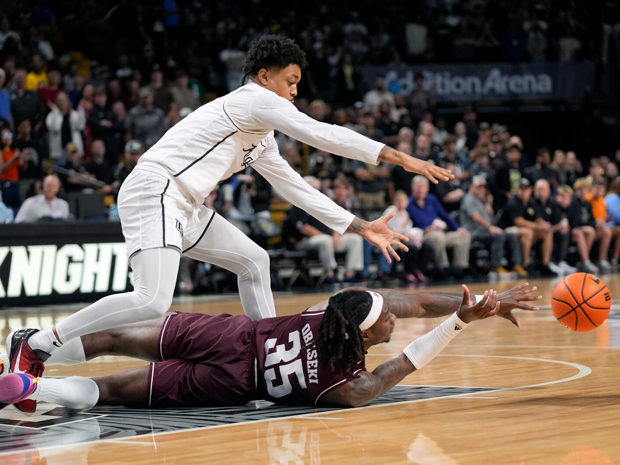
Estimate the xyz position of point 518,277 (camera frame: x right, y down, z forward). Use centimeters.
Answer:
(354, 77, 1700)

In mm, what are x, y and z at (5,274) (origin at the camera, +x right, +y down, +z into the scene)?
(-3777, 525, 12433)

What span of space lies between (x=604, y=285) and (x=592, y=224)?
1343 cm

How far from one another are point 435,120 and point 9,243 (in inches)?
449

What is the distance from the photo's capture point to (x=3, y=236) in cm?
1235

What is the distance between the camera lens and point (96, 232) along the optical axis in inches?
514

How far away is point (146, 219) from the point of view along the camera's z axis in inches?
213

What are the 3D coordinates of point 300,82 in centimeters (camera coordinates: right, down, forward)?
(-20, -326, 2166)

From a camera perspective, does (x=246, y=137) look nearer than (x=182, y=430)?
No

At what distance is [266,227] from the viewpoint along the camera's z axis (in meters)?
15.0

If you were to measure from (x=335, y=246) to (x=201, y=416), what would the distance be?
1025 centimetres

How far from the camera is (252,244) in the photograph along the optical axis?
234 inches

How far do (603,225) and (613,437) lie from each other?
50.2 feet

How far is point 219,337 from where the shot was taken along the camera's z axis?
5.22 metres

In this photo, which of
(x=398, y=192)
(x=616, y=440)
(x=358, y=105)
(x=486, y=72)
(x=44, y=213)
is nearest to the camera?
(x=616, y=440)

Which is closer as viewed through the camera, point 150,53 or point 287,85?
point 287,85

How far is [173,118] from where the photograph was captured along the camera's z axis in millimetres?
16762

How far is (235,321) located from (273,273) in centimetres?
977

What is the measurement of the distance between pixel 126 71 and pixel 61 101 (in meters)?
3.20

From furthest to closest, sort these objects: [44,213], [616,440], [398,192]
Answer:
[398,192] → [44,213] → [616,440]

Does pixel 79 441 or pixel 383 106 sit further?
pixel 383 106

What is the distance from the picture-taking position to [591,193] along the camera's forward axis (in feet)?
63.4

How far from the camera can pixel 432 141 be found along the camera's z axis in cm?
1911
